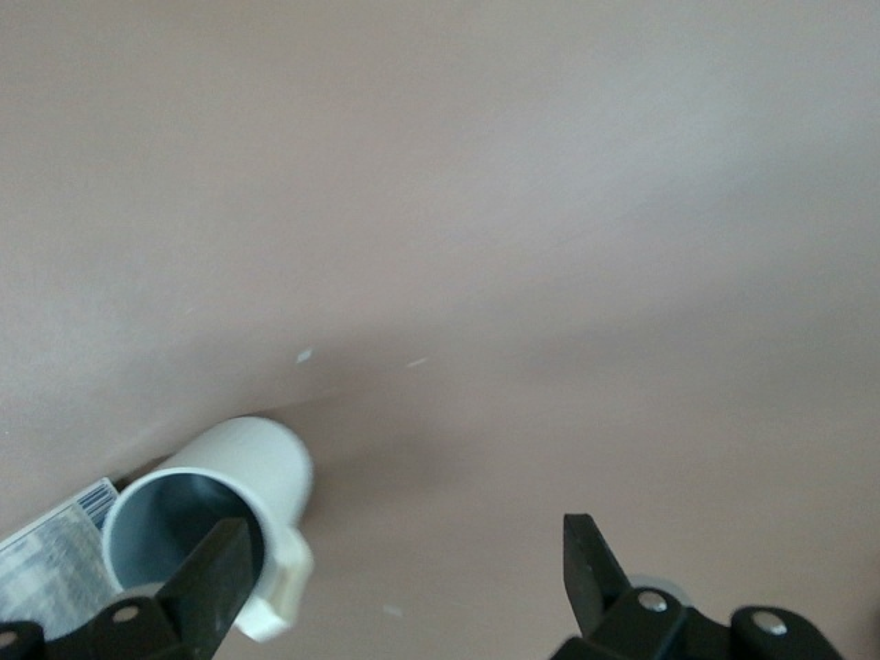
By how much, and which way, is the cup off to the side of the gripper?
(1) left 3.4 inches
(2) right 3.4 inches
1
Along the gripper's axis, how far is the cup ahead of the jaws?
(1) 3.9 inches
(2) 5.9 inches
1
